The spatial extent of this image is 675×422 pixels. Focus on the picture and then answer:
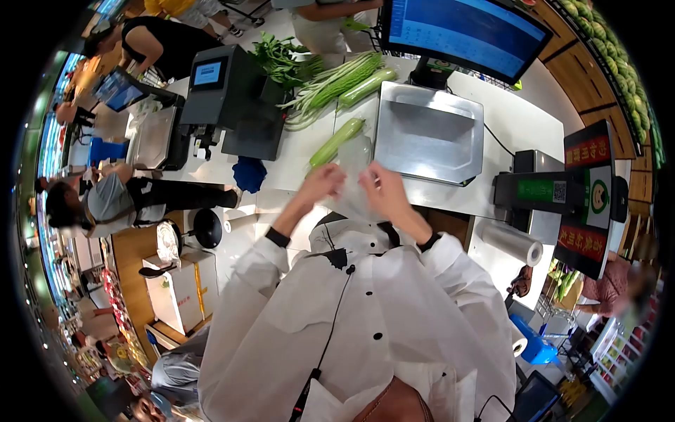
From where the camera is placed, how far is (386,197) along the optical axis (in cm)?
39.3

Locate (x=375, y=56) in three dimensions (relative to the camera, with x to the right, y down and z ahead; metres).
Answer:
(0.127, -0.603, 0.639)

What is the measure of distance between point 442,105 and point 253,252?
70.2 cm

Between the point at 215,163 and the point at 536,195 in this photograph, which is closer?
the point at 536,195

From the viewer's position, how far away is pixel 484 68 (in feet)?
1.24

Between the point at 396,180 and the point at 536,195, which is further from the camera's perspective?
the point at 536,195

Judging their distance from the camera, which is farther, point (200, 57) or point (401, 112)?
point (401, 112)

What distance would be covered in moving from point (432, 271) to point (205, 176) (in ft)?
3.15

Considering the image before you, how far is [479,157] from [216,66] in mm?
809

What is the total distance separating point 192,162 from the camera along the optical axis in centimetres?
84.0

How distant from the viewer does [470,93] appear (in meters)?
0.67

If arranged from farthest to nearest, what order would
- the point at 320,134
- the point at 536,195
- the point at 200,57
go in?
the point at 320,134
the point at 536,195
the point at 200,57

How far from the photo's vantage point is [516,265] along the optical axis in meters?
0.75

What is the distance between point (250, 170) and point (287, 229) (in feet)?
1.58

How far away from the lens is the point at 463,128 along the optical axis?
1.877ft

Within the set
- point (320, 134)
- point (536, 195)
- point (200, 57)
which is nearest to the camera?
point (200, 57)

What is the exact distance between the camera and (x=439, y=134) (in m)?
0.59

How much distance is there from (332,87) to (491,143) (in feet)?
2.18

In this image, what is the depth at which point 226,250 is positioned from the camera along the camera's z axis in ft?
5.53

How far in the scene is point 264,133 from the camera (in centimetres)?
72.0

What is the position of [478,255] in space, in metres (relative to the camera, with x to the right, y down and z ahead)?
(0.574, 0.159, 0.769)

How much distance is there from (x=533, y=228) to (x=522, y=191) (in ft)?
0.55

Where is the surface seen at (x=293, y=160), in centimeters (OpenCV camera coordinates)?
(-17.6, -20.8, 76.6)
